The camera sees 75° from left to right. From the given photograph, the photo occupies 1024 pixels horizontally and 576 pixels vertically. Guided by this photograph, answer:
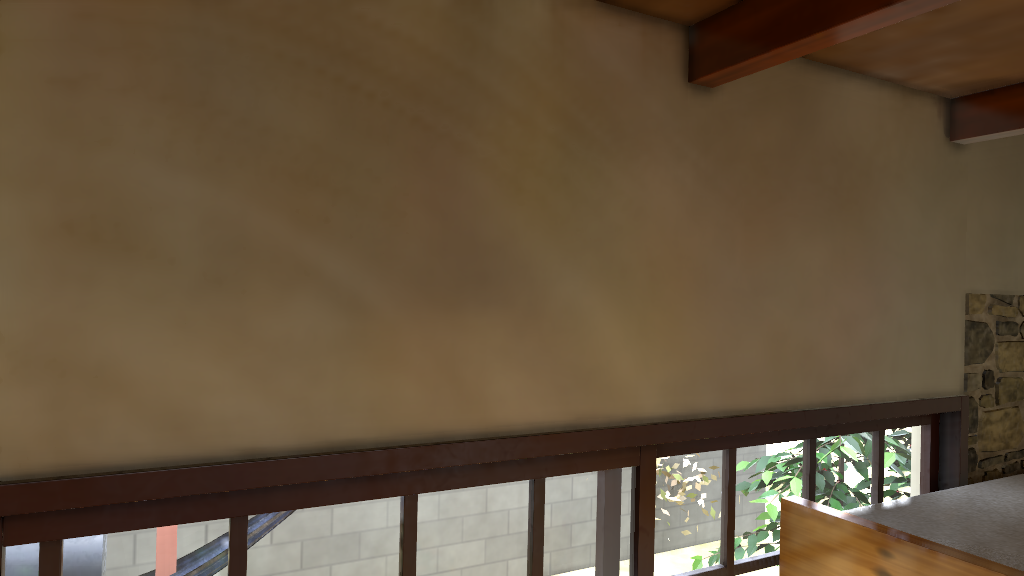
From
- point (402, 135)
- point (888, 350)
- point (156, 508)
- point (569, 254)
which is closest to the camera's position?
point (156, 508)

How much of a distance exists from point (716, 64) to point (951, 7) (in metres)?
0.376

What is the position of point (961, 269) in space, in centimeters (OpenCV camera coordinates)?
(106.0, -4.4, 156.6)

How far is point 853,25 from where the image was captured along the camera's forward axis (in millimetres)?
903

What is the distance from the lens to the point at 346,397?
34.85 inches

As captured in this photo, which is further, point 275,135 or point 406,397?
point 406,397

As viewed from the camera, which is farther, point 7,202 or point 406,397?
point 406,397

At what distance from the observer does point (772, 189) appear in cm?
126.5

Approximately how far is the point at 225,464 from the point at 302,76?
495 millimetres

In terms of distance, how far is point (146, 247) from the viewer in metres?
0.774

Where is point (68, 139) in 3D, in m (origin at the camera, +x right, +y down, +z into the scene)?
(-0.493, -0.165, 0.738)

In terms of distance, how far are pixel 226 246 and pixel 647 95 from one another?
711mm

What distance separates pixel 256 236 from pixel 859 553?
1074mm

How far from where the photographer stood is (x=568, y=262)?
1049 mm

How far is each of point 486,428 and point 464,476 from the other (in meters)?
0.075

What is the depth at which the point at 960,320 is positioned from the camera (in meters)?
1.565

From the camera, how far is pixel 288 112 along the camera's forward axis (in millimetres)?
848

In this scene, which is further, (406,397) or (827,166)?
(827,166)

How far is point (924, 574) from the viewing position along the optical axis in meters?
1.019

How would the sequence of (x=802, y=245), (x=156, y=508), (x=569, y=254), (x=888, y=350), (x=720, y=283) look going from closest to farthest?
(x=156, y=508) < (x=569, y=254) < (x=720, y=283) < (x=802, y=245) < (x=888, y=350)

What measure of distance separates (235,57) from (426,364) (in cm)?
46.6

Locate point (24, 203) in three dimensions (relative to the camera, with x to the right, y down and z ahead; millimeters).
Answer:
(-529, -92, 720)

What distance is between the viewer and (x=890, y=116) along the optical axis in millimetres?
1435
